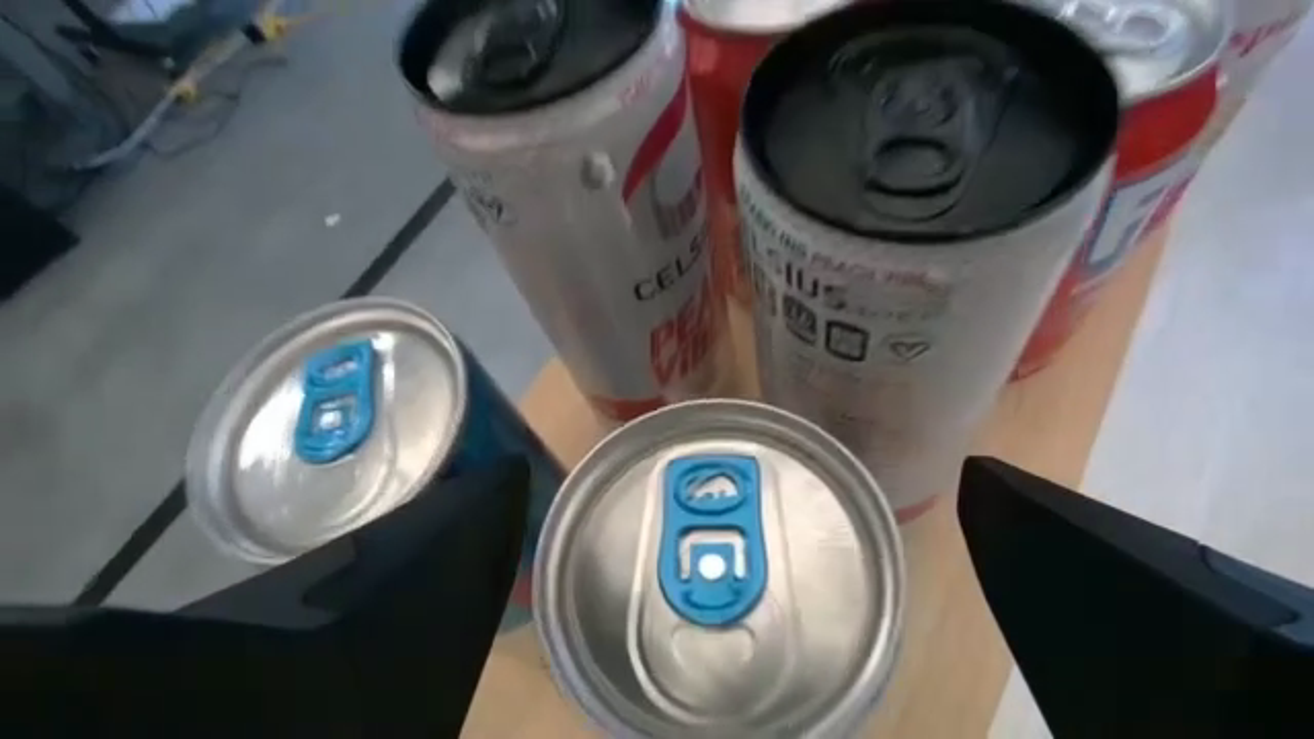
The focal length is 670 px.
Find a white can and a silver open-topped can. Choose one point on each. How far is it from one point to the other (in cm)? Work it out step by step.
White can: pixel (567, 146), depth ≈ 12.4 cm
Silver open-topped can: pixel (358, 409), depth ≈ 12.1 cm
Difference in the image plane ≈ 6.2 cm
Depth difference = 12.4 - 12.1 = 0.3 cm
Total distance = sqrt(difference in the image plane^2 + depth difference^2) = sqrt(6.2^2 + 0.3^2) = 6.2 cm
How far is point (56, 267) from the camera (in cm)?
208.5
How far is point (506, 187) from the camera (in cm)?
13.3
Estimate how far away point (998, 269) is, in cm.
9.4
